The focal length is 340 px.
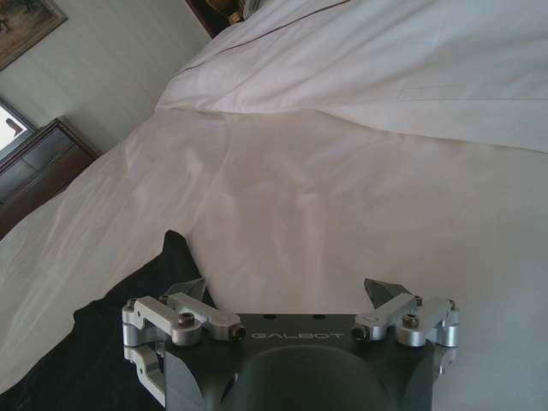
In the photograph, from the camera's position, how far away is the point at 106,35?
9.624ft

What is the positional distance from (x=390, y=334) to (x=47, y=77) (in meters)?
3.528

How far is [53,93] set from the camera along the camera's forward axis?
2.879 m

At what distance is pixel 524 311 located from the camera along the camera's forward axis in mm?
159

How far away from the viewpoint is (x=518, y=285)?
0.167 meters

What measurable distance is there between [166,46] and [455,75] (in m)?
3.445

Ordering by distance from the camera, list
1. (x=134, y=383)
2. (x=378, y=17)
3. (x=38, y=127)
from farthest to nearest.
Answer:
(x=38, y=127) → (x=378, y=17) → (x=134, y=383)

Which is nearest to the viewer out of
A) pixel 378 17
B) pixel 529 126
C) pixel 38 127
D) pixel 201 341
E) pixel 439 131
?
pixel 201 341

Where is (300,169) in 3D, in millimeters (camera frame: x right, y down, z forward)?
(34, -44, 364)

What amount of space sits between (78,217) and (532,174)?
0.868m

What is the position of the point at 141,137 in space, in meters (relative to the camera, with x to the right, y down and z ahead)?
(-0.394, -0.223, 1.032)

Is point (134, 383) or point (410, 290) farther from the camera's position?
point (134, 383)

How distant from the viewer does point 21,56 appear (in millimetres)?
2719

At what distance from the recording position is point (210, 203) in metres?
0.418

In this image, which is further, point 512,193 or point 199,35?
point 199,35

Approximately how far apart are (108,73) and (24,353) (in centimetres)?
315.6

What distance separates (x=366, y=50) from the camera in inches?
13.56

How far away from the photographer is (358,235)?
10.11 inches

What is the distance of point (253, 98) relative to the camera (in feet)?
1.914

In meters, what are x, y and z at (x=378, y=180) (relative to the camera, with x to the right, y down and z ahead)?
(0.093, -0.025, 0.286)

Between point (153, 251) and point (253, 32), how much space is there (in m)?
0.507

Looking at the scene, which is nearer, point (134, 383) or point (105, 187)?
point (134, 383)

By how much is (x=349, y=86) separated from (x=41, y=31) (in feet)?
10.990
